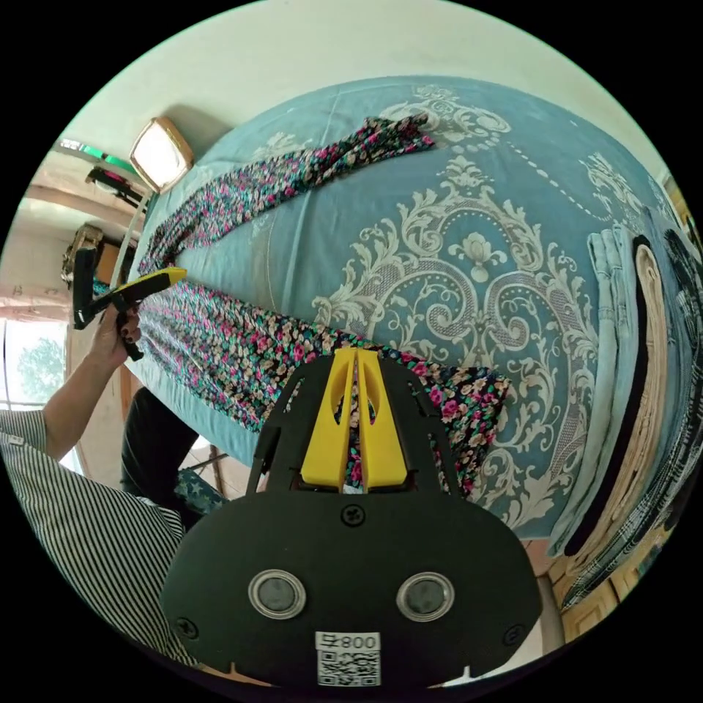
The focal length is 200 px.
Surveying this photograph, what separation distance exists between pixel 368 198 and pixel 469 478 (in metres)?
0.430

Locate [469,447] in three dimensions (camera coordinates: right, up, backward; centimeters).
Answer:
(14.1, -10.8, -21.0)

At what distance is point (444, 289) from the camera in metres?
0.236

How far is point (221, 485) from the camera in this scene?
1318mm

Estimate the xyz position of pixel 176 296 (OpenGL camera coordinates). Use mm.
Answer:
(-527, 183, -462)

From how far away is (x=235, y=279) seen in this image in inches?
14.35

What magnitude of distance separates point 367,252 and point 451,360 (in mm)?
187

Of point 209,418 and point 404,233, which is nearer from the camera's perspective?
point 404,233

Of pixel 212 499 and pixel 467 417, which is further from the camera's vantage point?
pixel 212 499

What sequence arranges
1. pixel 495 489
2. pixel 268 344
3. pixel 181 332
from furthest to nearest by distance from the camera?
pixel 181 332, pixel 268 344, pixel 495 489

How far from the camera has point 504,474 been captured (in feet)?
0.645

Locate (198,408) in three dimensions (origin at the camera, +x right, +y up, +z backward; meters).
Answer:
(-0.362, -0.119, -0.393)

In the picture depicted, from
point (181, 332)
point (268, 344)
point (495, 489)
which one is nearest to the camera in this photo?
point (495, 489)

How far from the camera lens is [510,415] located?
0.203 meters

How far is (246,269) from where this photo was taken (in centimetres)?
35.4

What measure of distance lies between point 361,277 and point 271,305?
0.160m

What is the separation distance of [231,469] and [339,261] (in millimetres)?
1686

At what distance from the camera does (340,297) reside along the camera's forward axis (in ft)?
0.929

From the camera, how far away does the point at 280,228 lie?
1.087 feet

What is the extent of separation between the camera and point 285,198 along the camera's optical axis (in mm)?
322

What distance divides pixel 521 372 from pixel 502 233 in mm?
188

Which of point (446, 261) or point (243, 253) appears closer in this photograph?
point (446, 261)

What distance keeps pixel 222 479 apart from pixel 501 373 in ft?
6.375
